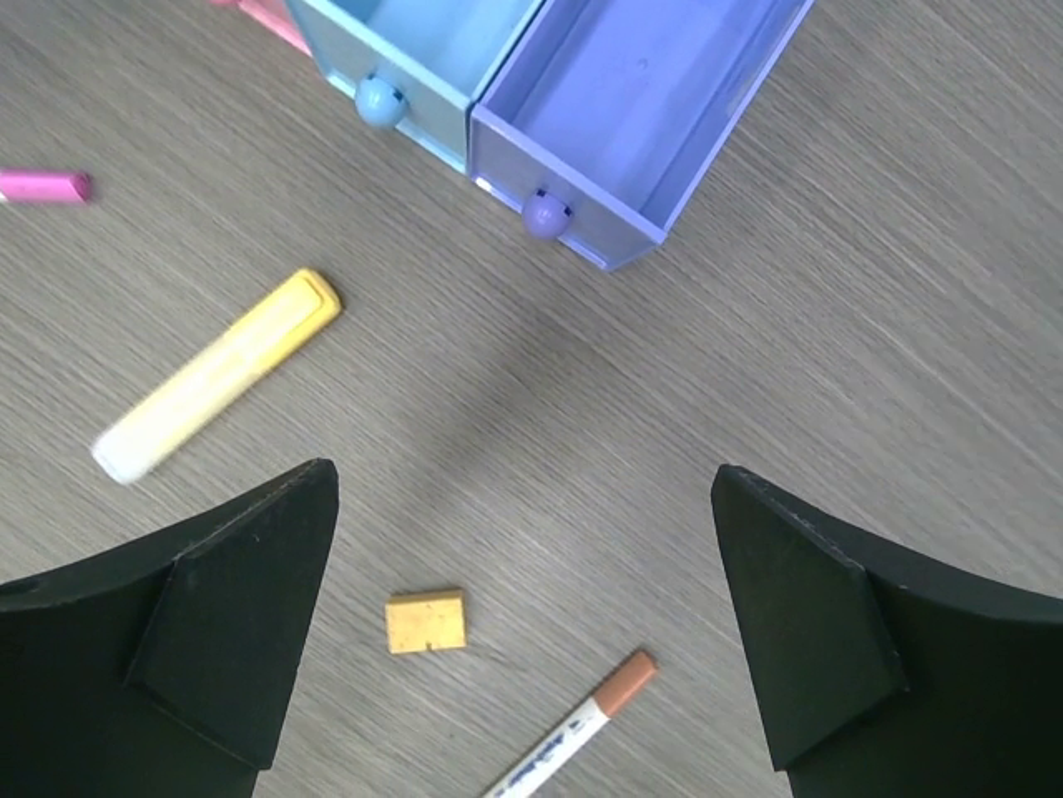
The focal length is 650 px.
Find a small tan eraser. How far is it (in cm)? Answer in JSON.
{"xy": [426, 622], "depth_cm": 27.4}
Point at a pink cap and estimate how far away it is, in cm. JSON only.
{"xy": [20, 187], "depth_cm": 26.0}
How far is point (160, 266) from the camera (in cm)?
27.4
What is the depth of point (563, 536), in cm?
28.8
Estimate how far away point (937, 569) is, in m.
0.087
